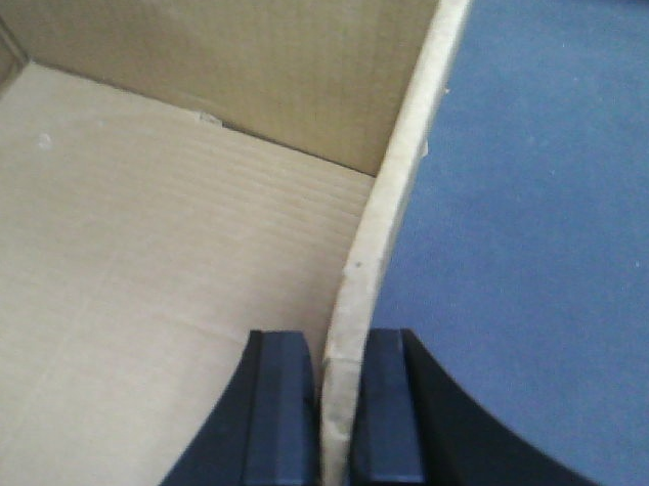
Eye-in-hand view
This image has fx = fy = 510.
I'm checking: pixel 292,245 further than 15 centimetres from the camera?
Yes
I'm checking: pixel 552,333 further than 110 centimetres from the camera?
No
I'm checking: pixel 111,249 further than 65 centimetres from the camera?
No
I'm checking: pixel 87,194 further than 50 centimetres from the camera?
No
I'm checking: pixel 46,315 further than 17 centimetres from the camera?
Yes
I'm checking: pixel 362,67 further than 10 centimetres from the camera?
Yes
